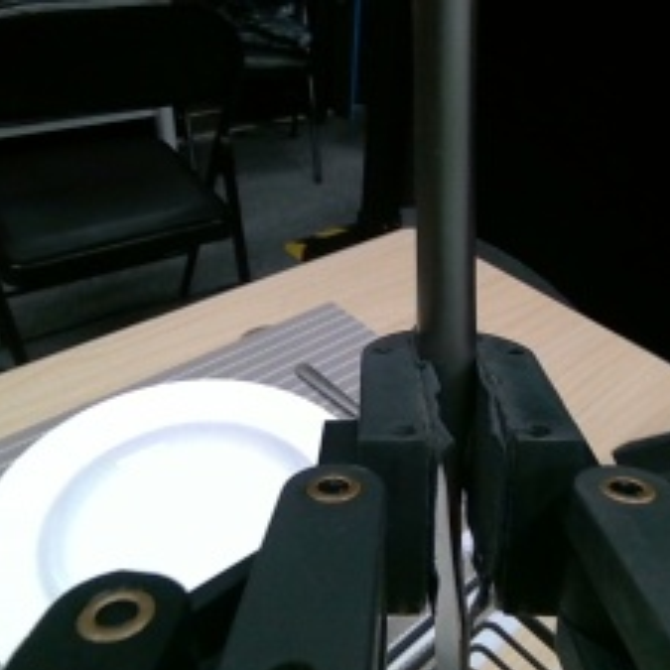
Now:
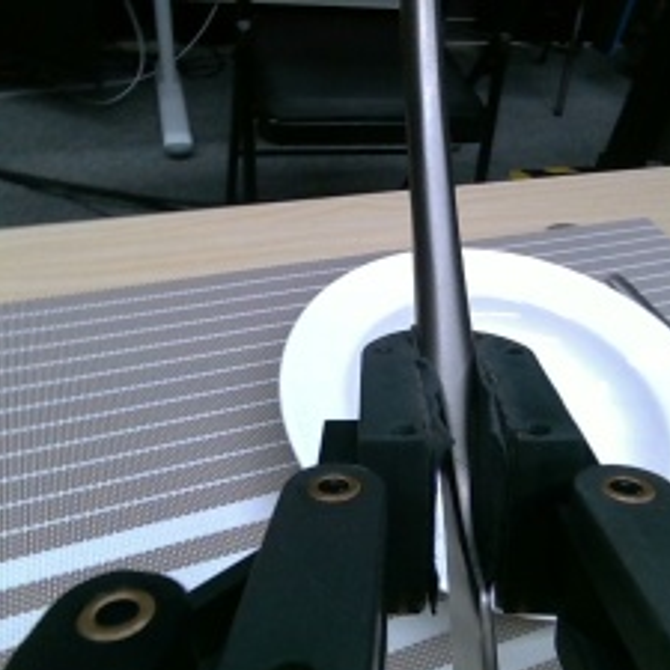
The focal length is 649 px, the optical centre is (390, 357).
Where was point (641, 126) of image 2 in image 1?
[384, 182]
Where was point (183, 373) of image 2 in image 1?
out of view
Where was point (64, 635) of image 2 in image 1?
on the gripper
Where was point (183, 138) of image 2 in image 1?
out of view
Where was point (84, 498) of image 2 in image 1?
out of view
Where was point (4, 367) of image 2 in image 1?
out of view
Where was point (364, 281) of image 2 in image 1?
[51, 447]
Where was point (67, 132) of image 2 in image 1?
out of view
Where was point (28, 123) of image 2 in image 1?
out of view
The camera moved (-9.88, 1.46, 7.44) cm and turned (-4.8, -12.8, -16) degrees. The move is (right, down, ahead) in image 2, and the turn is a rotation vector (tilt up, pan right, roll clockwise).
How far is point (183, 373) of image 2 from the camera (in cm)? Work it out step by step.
In image 1: out of view, so can't triangulate
Depth ≈ 31.8 cm
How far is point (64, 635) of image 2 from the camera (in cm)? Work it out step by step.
In image 1: it moves with the camera, so can't triangulate
Depth ≈ 5.5 cm
